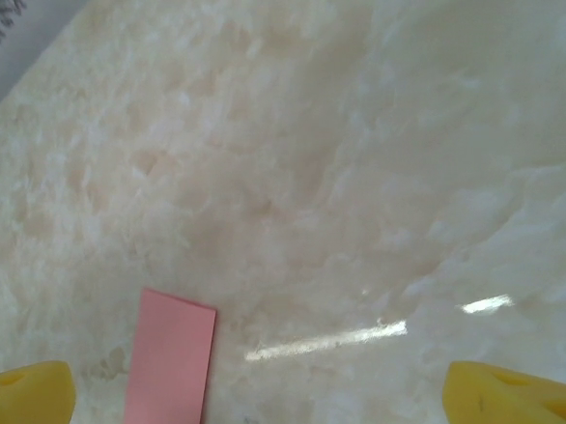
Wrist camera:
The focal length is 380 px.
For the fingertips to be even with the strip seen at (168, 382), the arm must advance 0.160 metres.
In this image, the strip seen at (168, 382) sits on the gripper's left.
